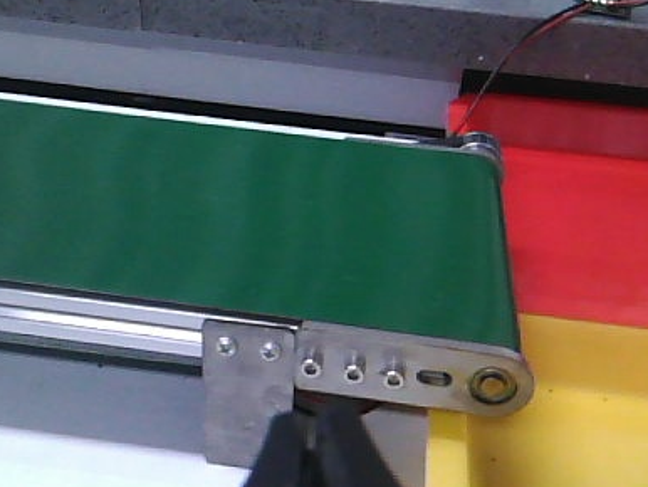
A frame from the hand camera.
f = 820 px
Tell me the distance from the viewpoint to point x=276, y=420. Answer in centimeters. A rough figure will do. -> I'd estimate 11 cm.
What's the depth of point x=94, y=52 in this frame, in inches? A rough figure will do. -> 23 in, roughly.
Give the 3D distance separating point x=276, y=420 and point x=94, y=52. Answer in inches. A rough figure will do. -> I'd say 21 in.
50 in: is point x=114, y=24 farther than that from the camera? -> no
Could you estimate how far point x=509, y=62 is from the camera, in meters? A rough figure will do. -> About 0.54 m.
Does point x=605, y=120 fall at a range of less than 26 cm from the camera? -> no
